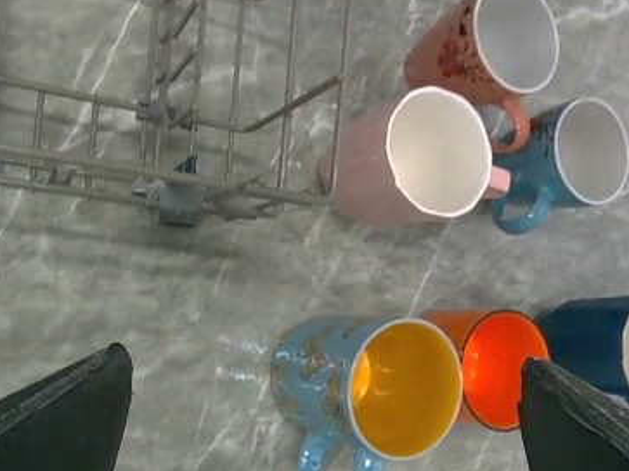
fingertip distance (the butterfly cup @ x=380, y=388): 327mm
